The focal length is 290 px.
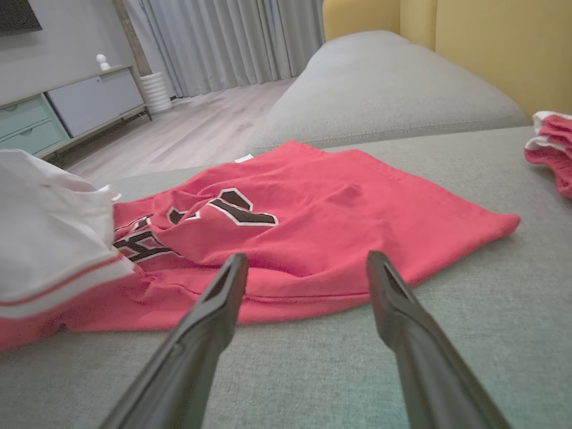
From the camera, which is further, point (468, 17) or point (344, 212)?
point (468, 17)

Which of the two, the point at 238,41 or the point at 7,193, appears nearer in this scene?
the point at 7,193

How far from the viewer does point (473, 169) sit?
0.258m

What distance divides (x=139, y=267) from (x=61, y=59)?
305.4 cm

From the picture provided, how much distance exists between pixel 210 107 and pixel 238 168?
9.215 ft

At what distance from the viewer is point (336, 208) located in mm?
215

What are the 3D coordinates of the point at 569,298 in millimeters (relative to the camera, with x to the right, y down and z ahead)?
(148, 43, 138)

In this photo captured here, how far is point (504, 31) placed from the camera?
2.035 ft

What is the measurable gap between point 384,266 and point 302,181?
0.578 ft

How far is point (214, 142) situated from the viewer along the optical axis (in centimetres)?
189.0

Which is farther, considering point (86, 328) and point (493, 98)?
point (493, 98)

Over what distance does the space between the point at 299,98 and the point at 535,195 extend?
62.0 centimetres

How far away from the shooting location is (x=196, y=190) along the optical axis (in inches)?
11.72

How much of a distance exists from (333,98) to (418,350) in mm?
660

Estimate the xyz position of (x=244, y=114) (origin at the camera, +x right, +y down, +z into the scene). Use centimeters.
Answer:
(-31.7, -76.6, 234.9)

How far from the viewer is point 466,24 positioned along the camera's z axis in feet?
2.855

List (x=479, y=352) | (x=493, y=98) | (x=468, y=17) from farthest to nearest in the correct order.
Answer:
(x=468, y=17), (x=493, y=98), (x=479, y=352)

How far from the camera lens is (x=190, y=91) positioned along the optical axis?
3.761 m

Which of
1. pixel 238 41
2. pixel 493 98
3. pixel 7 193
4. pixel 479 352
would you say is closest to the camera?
pixel 479 352

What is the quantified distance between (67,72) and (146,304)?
3073 mm

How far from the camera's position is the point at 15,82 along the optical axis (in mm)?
2097

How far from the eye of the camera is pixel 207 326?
7.4 cm

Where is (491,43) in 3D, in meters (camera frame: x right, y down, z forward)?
(0.494, -0.413, 0.695)
